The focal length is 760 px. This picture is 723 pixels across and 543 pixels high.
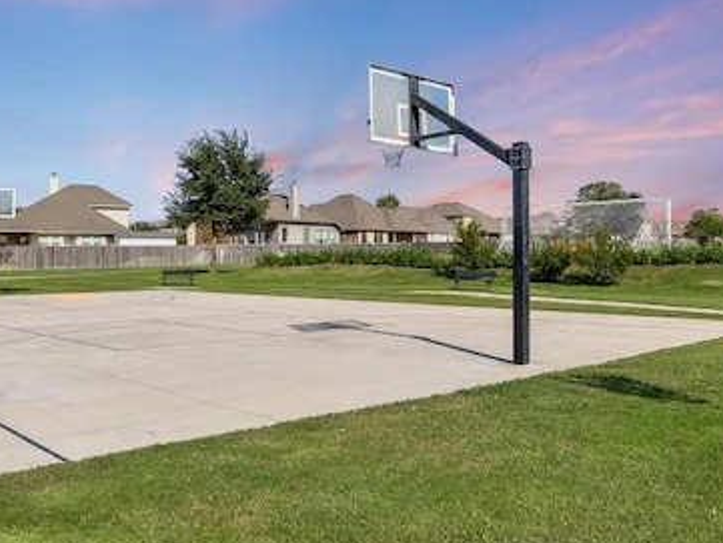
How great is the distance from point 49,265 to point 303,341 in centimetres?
4459

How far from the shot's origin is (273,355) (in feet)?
37.0

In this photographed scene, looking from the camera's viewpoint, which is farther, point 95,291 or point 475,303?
point 95,291

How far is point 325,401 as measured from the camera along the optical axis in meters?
7.98

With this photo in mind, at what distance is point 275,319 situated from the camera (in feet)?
55.8

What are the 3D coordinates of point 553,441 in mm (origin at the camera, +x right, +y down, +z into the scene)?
(1511, 1348, 6255)

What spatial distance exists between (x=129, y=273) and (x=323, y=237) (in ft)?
121

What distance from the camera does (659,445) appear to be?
6148 millimetres

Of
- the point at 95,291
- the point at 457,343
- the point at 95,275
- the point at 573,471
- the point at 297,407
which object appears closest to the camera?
the point at 573,471

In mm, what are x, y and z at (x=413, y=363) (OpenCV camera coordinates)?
(693, 1260, 10611)

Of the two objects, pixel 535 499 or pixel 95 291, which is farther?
pixel 95 291

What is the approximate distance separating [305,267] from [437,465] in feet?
135

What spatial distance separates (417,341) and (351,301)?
9904 mm

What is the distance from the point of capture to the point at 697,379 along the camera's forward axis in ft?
29.4

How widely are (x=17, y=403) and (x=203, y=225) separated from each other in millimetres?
58717

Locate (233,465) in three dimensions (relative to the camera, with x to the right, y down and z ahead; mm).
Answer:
(-936, 1402, 5506)

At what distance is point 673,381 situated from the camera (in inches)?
348

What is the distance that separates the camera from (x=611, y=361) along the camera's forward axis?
34.8ft

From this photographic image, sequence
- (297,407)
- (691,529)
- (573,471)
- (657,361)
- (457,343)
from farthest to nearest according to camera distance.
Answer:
(457,343)
(657,361)
(297,407)
(573,471)
(691,529)

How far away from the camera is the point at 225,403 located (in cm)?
781

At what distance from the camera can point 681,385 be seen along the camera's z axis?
860 cm

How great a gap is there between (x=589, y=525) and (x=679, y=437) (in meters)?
2.30

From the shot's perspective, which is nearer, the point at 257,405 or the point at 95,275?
the point at 257,405
